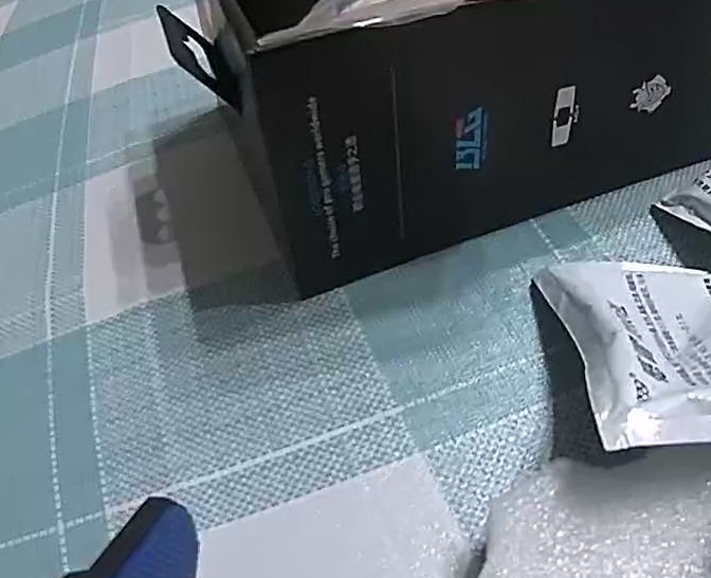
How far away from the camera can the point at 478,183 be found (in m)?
0.171

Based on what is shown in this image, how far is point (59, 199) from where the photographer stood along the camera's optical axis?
22.6 cm

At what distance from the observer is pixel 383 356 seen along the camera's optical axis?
16.2 cm

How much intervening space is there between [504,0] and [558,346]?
86 millimetres

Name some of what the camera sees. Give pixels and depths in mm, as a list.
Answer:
- checked table (53, 373): 170 mm

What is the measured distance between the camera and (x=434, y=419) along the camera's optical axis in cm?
14.8

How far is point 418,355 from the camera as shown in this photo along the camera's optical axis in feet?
0.530

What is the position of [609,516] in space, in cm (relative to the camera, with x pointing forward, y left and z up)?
(10.3, -4.4, -4.0)

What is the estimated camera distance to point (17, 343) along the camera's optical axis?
0.590 feet

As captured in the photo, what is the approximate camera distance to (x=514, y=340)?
0.161 m

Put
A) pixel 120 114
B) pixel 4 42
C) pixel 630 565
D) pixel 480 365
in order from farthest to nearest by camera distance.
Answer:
pixel 4 42
pixel 120 114
pixel 480 365
pixel 630 565

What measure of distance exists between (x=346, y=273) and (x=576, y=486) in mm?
89

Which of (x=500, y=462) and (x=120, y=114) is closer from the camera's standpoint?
(x=500, y=462)

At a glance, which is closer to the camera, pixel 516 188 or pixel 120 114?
pixel 516 188

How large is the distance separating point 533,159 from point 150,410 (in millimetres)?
122

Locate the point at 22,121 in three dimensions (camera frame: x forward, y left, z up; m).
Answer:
(0.276, 0.162, 0.080)

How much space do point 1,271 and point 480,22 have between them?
174 millimetres

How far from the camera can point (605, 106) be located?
167mm
